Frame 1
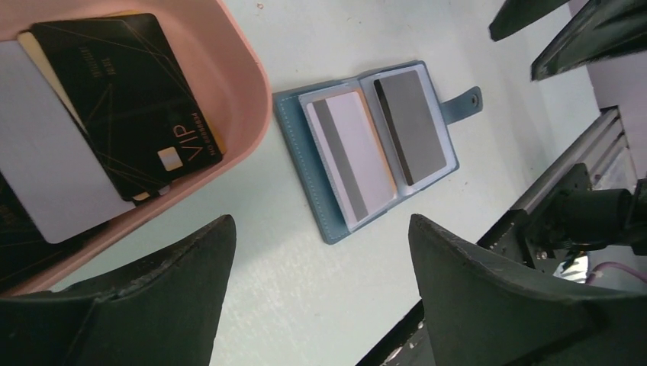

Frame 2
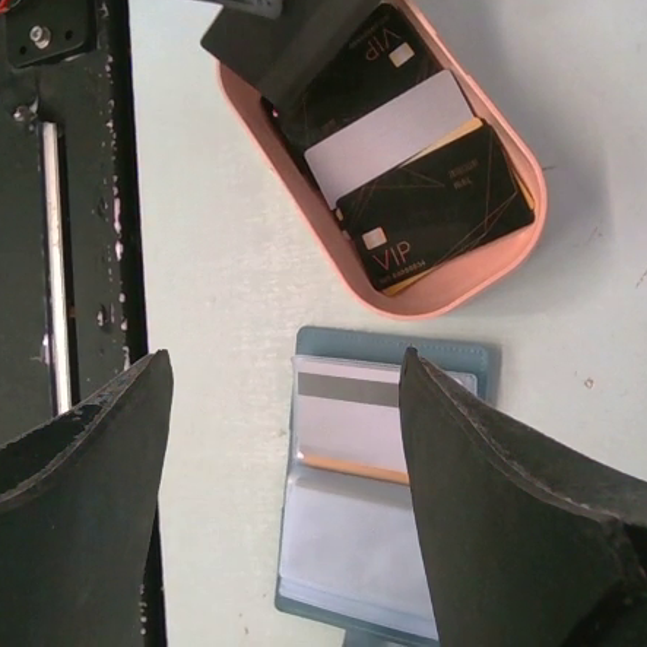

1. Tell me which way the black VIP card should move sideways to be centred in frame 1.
right
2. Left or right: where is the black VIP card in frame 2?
right
